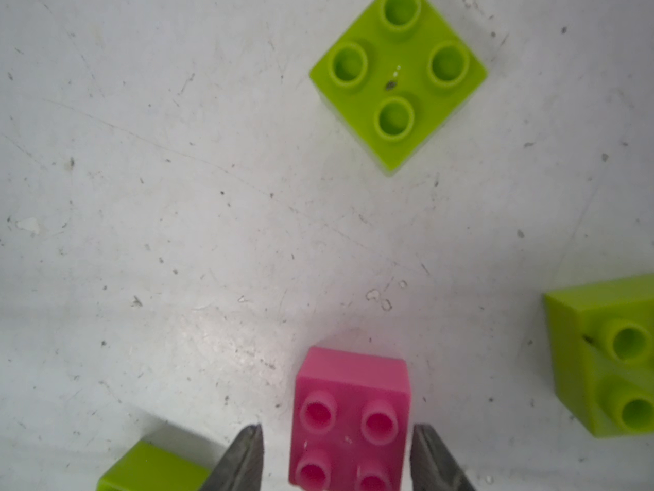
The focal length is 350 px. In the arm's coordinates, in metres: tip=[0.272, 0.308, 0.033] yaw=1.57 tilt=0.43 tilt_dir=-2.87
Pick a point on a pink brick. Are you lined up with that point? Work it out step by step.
Pink brick: at (351, 405)
Where the gripper would land: (342, 444)
Gap right in the picture ≈ 0.002 m
Gap up in the picture ≈ 0.013 m
Picture right, in the arm's axes = (cos(yaw), sin(yaw)) = (cos(1.57), sin(1.57)) = (0.001, 1.000)
Picture up, in the arm's axes = (-sin(yaw), cos(yaw)) = (-1.000, 0.001)
Move = gap right × picture right + gap up × picture up = 0.002 × (0.001, 1.000) + 0.013 × (-1.000, 0.001) = (-0.013, 0.002) m
Goal = tip + move = (0.272, 0.308) + (-0.013, 0.002) = (0.259, 0.310) m
Length of the move = √((-0.013)² + 0.002²) = 0.013 m
Lined up (within 0.02 m)? 0.013 < 0.02, so yes
